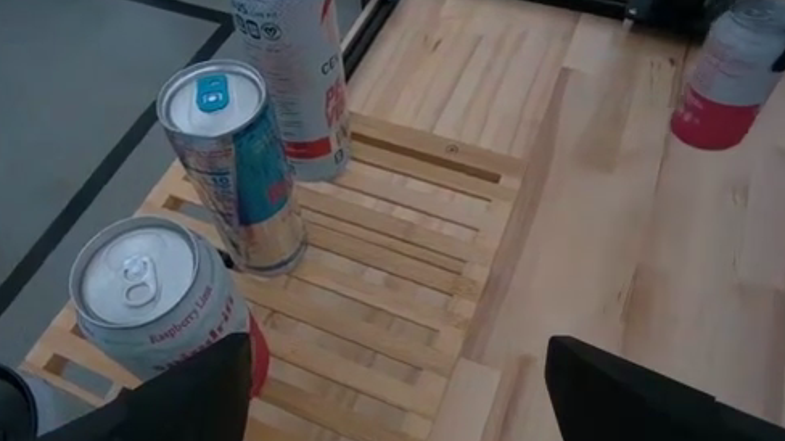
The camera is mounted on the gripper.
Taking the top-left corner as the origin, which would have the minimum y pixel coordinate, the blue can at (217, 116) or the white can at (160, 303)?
the blue can
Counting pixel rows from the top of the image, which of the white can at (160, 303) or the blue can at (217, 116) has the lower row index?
the blue can
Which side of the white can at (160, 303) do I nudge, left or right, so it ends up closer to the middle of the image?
left
